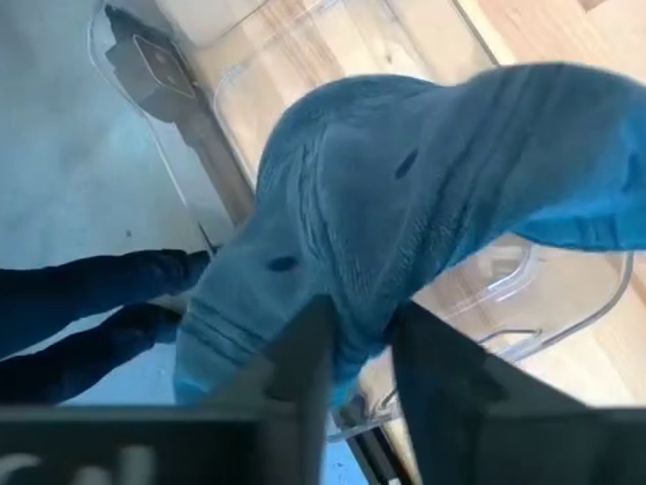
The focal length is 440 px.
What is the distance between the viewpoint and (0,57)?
4.901 feet

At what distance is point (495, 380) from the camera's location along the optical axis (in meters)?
0.063

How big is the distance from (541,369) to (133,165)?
1319 millimetres

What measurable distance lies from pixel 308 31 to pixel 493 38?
0.126m

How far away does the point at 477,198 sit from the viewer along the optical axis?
101 millimetres

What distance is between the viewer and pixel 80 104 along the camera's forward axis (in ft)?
4.575

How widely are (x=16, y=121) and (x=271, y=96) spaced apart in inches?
61.62

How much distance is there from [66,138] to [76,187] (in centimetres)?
16.7

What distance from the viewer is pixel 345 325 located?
4.06 inches

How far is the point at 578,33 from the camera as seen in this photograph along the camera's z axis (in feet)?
0.858

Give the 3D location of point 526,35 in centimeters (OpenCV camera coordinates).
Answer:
(12.8, -13.0, 27.0)

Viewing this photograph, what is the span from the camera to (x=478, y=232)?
0.100 meters

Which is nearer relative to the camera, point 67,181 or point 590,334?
point 590,334

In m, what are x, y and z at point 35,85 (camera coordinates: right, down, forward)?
(-0.960, -0.523, 1.450)

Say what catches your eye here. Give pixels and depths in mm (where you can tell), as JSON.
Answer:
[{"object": "bin", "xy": [543, 291], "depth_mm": 272}, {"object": "cap", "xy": [436, 189]}]

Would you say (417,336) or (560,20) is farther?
(560,20)

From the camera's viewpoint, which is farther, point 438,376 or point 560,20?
point 560,20

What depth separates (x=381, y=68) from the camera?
0.295m
